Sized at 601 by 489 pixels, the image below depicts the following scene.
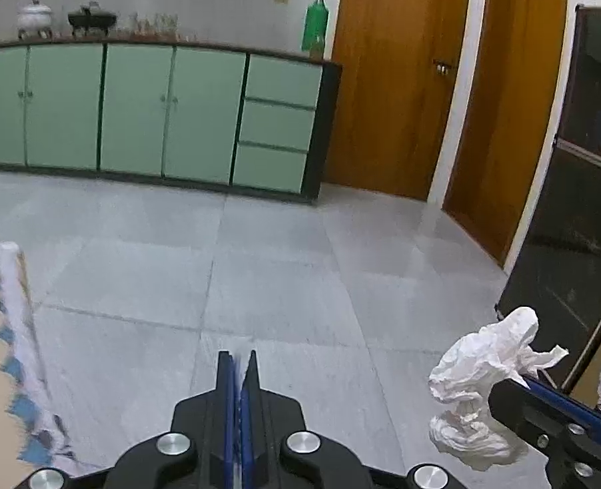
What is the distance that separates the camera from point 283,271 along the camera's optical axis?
1.51 m

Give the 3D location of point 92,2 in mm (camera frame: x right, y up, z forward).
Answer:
(-1238, 1555, 1996)

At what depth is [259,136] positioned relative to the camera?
6.632 ft

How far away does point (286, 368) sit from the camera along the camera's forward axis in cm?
103.7

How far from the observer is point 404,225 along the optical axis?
7.484 feet

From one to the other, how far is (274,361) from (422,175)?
84.02 inches

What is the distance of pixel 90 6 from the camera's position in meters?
1.76

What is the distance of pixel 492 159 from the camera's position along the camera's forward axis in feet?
8.17

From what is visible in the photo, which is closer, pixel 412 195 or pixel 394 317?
pixel 394 317

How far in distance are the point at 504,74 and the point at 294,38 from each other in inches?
56.25

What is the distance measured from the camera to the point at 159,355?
38.26 inches

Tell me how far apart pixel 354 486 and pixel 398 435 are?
95.2 cm

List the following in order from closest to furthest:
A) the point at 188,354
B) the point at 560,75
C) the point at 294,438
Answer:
the point at 294,438, the point at 188,354, the point at 560,75

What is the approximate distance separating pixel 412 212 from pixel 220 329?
1.75m

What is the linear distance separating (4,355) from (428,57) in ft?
9.24

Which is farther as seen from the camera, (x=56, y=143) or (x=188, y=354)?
(x=56, y=143)

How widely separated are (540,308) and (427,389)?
0.53m

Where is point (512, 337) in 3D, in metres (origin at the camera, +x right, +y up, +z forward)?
(0.102, -0.042, 0.171)

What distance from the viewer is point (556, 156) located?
1.17m

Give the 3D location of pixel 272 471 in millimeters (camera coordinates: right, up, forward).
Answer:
(-4, -45, 73)

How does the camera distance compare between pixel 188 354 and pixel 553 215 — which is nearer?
pixel 188 354

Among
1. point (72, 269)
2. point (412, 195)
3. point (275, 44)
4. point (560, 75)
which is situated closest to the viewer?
point (72, 269)

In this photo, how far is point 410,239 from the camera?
208.5 centimetres
